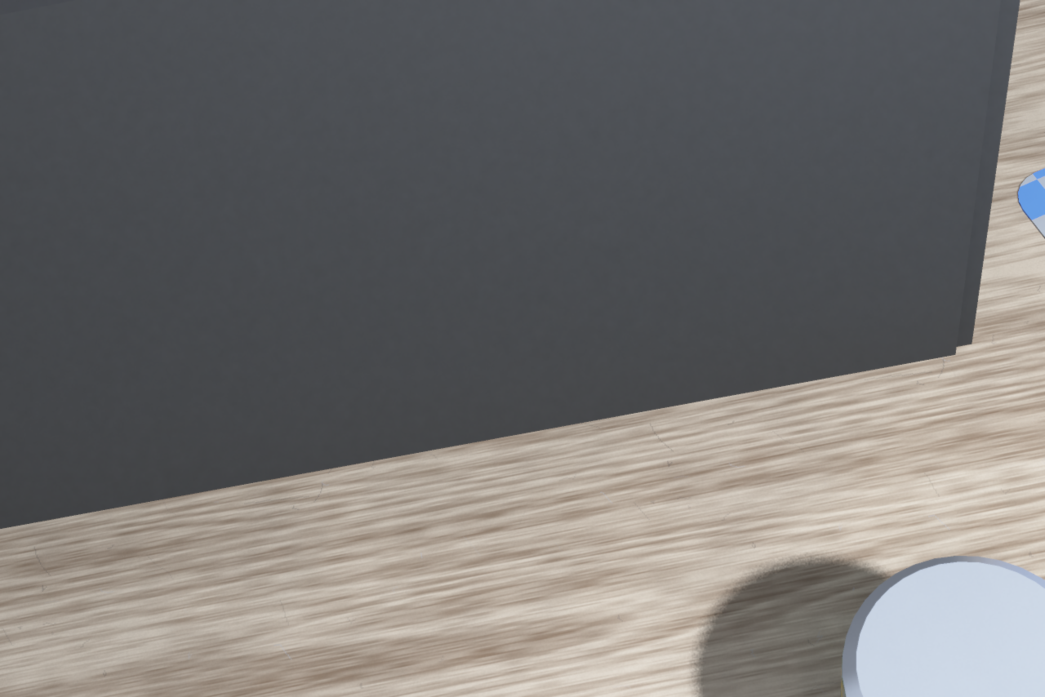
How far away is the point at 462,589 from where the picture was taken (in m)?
0.66

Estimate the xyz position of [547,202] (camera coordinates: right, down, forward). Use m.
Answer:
(0.008, -0.048, 0.578)

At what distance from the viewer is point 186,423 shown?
0.66 metres

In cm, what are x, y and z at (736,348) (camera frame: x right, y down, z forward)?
(8.1, 0.0, 66.5)

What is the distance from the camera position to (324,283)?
598mm

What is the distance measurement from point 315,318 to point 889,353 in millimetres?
226

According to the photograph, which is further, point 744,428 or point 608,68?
point 744,428

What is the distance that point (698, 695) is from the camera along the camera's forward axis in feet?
2.06

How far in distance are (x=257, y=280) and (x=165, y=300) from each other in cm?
3.3

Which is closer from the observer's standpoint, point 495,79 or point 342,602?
point 495,79

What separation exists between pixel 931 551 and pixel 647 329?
0.435ft

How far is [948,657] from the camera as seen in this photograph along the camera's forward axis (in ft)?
1.66

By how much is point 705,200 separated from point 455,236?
0.08 metres

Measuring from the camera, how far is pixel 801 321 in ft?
2.15

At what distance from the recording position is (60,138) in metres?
0.52

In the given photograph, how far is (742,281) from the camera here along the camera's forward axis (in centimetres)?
62.9

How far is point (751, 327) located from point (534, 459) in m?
0.10

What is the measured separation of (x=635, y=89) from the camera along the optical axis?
0.54 m

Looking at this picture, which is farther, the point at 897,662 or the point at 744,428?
the point at 744,428

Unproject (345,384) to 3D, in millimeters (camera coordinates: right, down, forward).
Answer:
(-66, 13, 650)

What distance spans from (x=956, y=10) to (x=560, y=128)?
12.5cm
